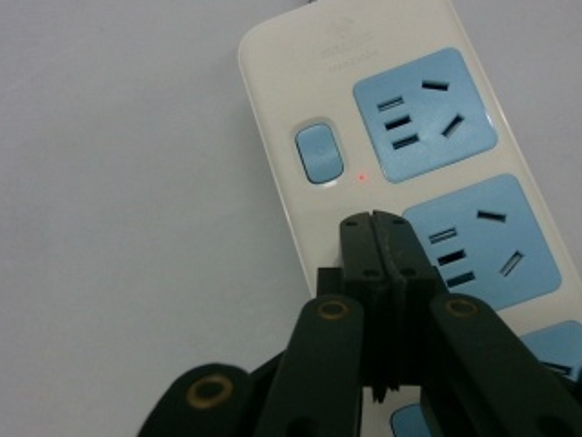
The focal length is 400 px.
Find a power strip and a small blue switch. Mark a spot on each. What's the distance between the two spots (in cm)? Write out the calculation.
Power strip: at (390, 139), depth ≈ 11.7 cm
Small blue switch: at (317, 144), depth ≈ 12.1 cm
Difference in the image plane ≈ 2.2 cm
Depth difference = 12.1 − 11.7 = 0.4 cm
Straight-line distance = √(difference in the image plane² + depth difference²) = √(2.2² + 0.4²) = 2.2 cm
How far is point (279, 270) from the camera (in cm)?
14.4
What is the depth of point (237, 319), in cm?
14.3
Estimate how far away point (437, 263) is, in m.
0.109
